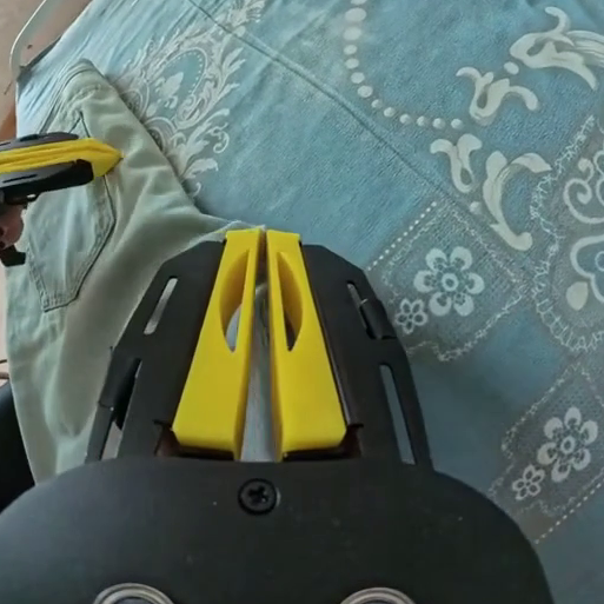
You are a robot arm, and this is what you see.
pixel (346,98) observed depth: 0.235 m.
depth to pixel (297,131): 0.250 m.
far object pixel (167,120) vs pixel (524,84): Pixel (167,120).
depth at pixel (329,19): 0.247 m.
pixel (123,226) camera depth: 0.278 m.
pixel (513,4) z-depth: 0.175 m.
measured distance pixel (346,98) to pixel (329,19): 0.108 m.
